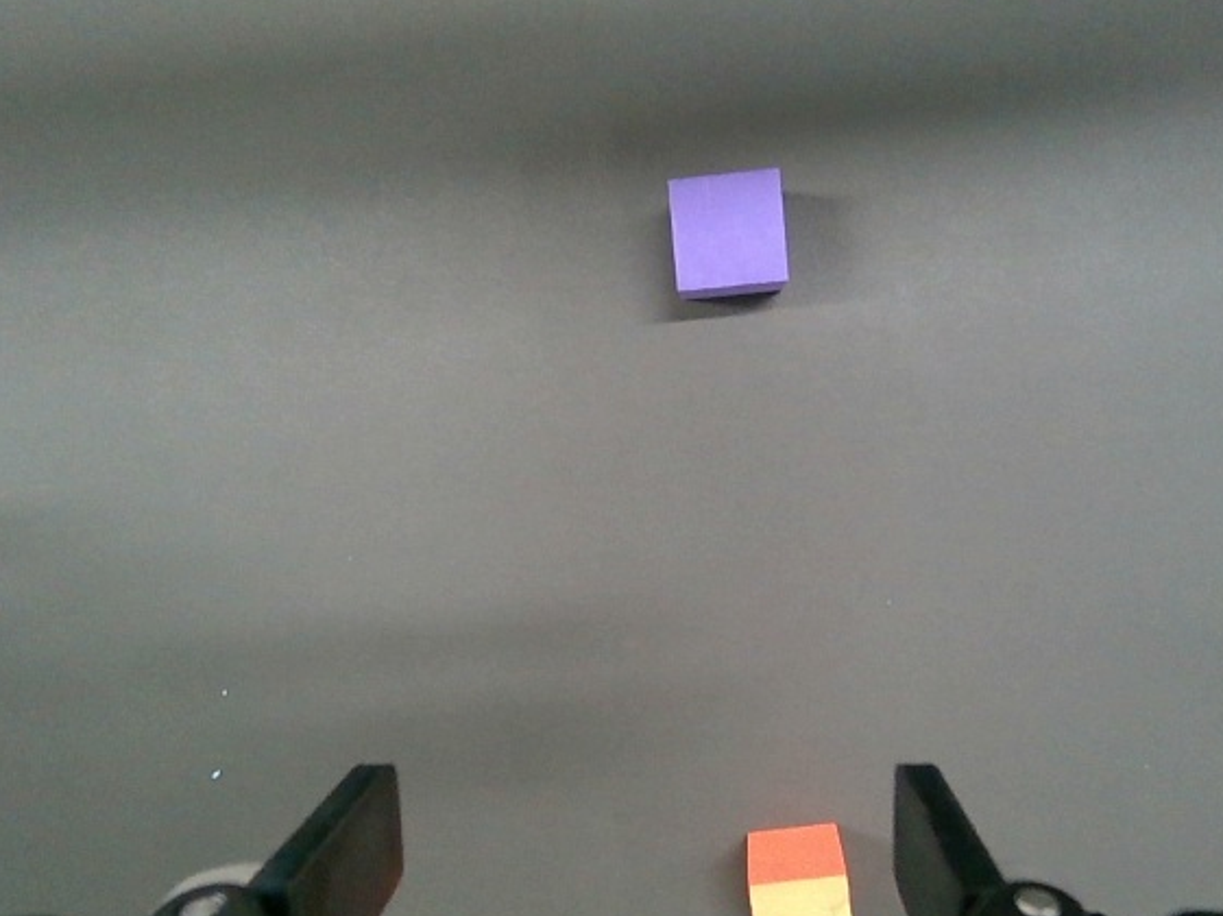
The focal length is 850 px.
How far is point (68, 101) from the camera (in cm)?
52.9
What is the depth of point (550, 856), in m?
0.58
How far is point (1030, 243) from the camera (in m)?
0.51
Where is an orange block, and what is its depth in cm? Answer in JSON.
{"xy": [796, 897], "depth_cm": 52.1}
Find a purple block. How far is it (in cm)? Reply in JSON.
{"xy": [729, 232], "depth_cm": 46.4}
